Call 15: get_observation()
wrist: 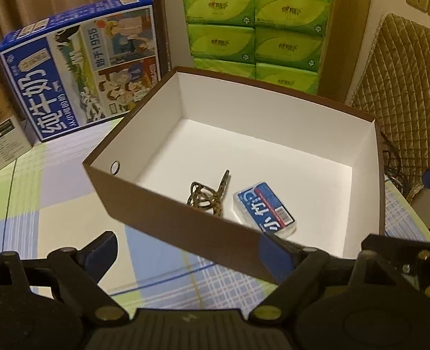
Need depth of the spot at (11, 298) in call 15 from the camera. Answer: Approx. 5.2 centimeters
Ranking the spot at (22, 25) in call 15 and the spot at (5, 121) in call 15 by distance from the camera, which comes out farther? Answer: The spot at (22, 25) in call 15
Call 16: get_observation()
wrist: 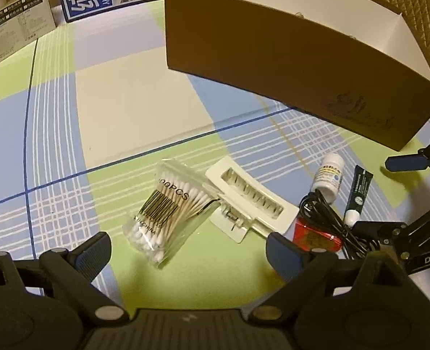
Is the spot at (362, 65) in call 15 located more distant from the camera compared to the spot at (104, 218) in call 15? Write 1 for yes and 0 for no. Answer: 1
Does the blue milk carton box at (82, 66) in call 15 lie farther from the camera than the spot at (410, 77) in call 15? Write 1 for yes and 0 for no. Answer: 0
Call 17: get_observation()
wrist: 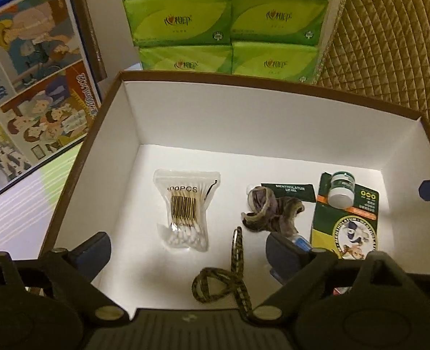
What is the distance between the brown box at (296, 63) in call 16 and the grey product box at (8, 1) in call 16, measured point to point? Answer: Approx. 44.4 centimeters
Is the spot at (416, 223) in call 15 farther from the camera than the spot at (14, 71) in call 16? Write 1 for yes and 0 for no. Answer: 1
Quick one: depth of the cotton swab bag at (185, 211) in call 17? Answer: Approx. 26.3 centimeters
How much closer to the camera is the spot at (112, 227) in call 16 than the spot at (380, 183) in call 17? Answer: 9.3 centimeters
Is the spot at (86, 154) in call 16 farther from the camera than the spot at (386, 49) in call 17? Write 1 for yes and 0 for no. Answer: 0
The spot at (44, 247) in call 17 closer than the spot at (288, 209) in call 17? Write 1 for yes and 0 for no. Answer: 1
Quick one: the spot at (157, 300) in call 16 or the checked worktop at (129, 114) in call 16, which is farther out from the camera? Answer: The checked worktop at (129, 114) in call 16
